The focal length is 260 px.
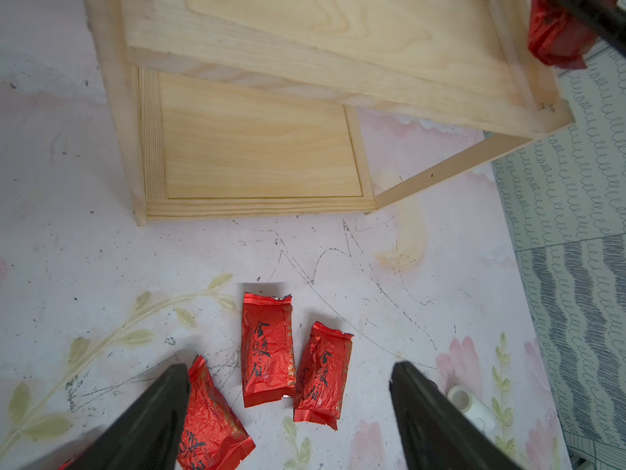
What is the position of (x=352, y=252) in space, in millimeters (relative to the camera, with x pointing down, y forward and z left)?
(22, 380, -53)

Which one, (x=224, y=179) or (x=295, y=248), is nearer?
(x=224, y=179)

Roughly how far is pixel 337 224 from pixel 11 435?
1.177 feet

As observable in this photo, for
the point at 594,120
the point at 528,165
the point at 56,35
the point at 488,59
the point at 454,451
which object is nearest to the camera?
the point at 454,451

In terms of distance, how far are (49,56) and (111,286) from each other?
0.224m

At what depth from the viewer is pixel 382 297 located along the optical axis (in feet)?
1.280

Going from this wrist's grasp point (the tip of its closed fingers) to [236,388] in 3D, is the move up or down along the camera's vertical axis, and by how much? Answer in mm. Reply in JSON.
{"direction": "down", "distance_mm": 98}

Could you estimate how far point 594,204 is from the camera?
22.27 inches

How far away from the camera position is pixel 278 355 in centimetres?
26.8

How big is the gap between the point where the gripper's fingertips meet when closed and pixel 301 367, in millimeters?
224

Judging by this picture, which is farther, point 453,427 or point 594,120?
point 594,120

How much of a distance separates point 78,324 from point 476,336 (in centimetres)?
55.2

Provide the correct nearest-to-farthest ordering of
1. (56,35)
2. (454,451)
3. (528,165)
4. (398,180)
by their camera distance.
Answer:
(454,451), (56,35), (398,180), (528,165)

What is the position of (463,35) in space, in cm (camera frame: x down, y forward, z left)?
(-13.7, 20.2, -11.0)

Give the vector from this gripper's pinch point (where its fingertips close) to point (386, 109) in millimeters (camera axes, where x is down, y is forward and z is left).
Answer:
(-111, 47, -47)

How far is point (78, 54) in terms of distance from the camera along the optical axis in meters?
0.249

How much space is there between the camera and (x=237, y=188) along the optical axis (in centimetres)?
28.8

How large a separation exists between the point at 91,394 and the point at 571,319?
0.808 meters

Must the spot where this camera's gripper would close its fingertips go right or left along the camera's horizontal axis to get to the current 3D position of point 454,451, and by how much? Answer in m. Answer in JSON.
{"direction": "right", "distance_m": 0.042}

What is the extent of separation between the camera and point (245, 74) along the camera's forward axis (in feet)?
0.321

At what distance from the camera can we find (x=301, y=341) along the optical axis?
0.315 meters

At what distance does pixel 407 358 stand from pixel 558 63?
337 millimetres

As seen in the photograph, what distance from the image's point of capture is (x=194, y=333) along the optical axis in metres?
0.255

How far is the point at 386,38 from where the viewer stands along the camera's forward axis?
0.153 m

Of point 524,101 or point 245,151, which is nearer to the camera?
point 524,101

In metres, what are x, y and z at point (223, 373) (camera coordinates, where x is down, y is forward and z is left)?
(0.131, 0.263, 0.092)

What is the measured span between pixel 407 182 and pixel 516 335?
1.342 ft
